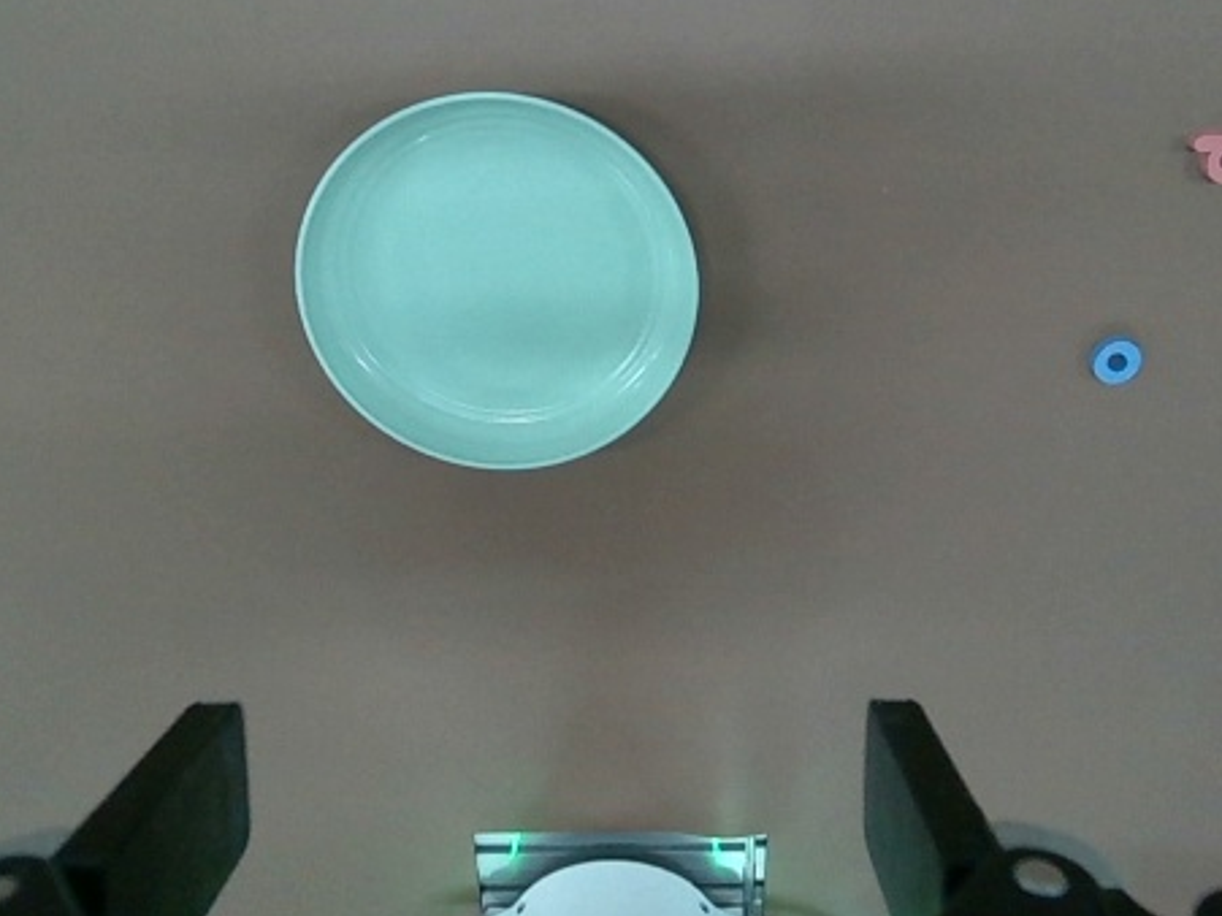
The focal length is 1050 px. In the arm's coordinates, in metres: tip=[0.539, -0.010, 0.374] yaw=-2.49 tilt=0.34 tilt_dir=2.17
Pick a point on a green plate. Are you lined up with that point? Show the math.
Green plate: at (494, 275)
Where the gripper would land: (614, 140)
Gap right in the picture: about -0.063 m
Gap up in the picture: about -0.073 m
Picture right, in the arm's axes = (cos(yaw), sin(yaw)) = (cos(-2.49), sin(-2.49)) = (-0.795, -0.606)
Picture up, in the arm's axes = (-sin(yaw), cos(yaw)) = (0.606, -0.795)
Move = gap right * picture right + gap up * picture up = -0.063 * (-0.795, -0.606) + (-0.073) * (0.606, -0.795) = (0.006, 0.096) m
Target = tip + move = (0.539, -0.010) + (0.006, 0.096) = (0.545, 0.086) m
Length of the move = sqrt(0.006^2 + 0.096^2) = 0.096 m
Lined up (within 0.02 m)? 0.096 >= 0.02, so no
